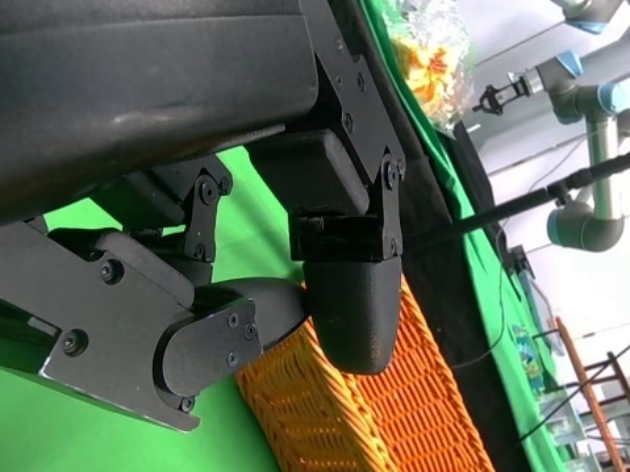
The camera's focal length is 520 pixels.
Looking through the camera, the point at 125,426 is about 24.2 cm away.
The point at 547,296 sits 206.8 cm from the camera.
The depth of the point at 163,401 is 9.5 cm.
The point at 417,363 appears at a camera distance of 44.5 cm.
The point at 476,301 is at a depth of 91.2 cm.
